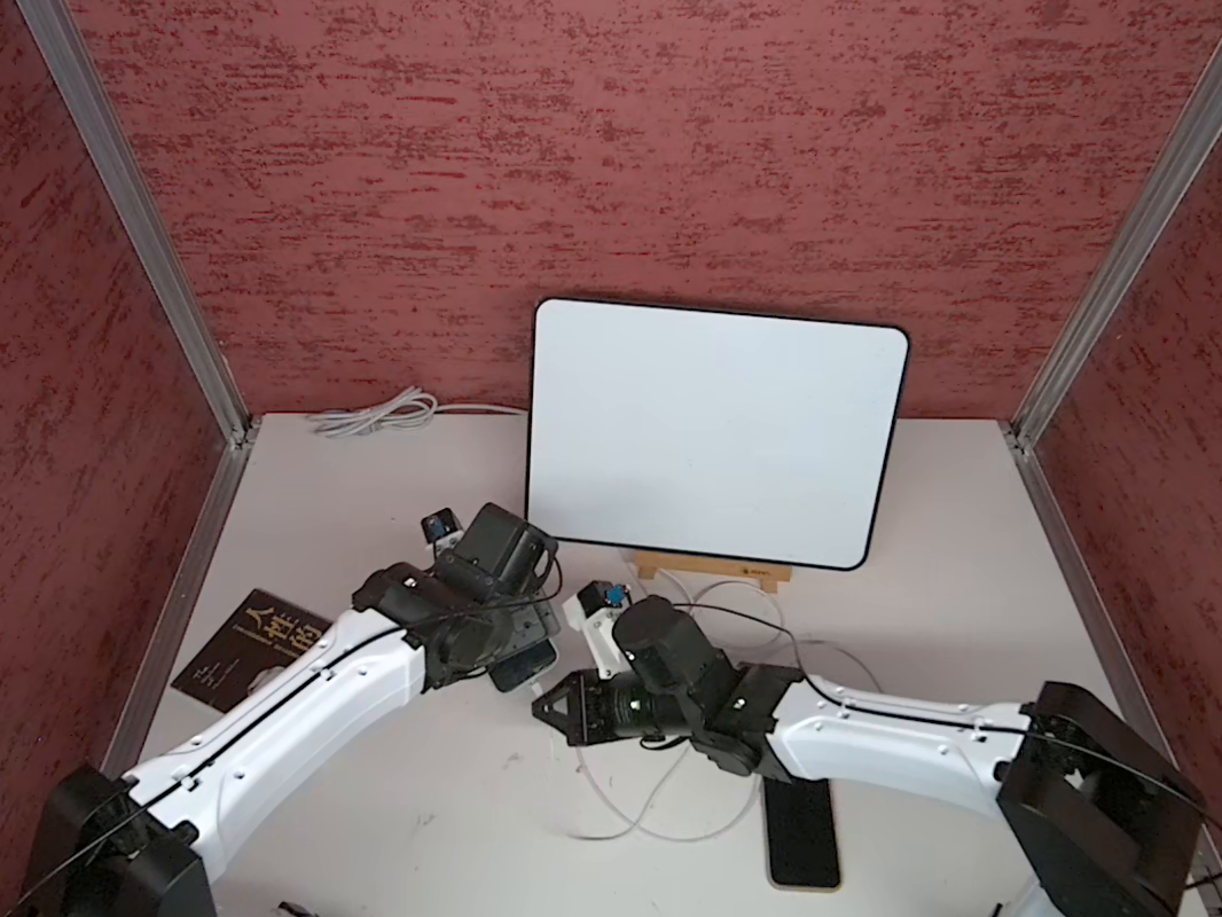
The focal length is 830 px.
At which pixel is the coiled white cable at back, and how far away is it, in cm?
(333, 423), 119.3 cm
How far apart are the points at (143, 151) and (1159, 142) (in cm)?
115.6
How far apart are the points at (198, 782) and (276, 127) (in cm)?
75.6
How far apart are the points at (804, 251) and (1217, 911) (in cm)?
84.1
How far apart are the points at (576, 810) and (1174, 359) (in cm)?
85.9
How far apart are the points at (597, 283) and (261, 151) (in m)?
0.424
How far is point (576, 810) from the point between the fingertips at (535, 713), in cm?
13.3
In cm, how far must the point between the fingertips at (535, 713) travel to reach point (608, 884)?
18.7
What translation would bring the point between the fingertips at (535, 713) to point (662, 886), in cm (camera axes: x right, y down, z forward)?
12.5, 17.5, 0.8
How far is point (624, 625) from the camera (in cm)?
68.7
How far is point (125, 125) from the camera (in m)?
0.927
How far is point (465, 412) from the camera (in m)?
1.250
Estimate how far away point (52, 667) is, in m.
0.862
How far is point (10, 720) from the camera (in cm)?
79.9
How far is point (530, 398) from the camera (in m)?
0.967
